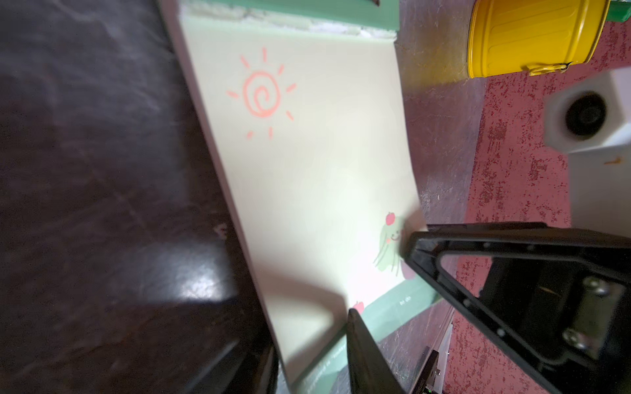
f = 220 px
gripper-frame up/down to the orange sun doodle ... Up 8.4 cm
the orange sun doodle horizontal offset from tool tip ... Left 1.4 cm
